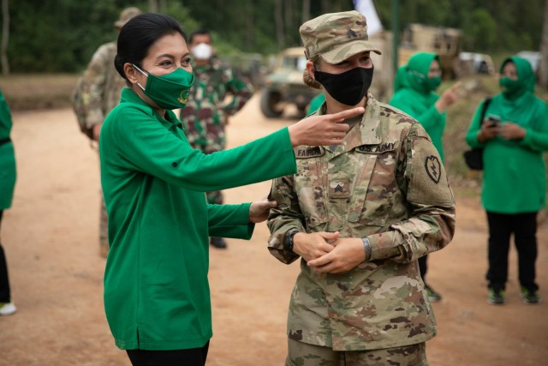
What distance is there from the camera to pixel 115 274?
2.55m

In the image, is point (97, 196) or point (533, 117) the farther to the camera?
point (97, 196)

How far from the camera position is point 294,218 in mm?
2896

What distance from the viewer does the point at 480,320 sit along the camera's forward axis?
5.82 metres

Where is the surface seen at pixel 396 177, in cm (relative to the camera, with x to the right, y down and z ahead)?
(47, -2, 274)

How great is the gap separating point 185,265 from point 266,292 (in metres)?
3.92

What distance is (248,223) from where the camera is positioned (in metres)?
2.96

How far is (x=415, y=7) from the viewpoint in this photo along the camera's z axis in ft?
196

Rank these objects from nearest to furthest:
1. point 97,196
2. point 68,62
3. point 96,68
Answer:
point 96,68, point 97,196, point 68,62

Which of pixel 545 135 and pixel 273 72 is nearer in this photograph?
pixel 545 135

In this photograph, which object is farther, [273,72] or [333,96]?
[273,72]

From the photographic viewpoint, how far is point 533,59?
4153 cm

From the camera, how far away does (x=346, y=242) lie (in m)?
2.60

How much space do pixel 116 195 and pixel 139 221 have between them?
14 cm

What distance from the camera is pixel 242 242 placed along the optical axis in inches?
325

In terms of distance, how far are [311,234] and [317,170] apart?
271 mm

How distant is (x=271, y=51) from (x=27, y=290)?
4929 cm

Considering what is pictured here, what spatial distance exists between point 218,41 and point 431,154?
150ft

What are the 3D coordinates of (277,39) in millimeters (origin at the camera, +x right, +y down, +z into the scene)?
(312, -11660, 57531)

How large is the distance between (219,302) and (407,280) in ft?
11.7

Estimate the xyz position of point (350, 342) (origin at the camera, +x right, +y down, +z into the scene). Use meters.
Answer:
(0.29, 0.60, 2.65)

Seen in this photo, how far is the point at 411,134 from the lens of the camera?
269cm

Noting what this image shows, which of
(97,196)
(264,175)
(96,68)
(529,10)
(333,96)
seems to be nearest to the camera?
(264,175)
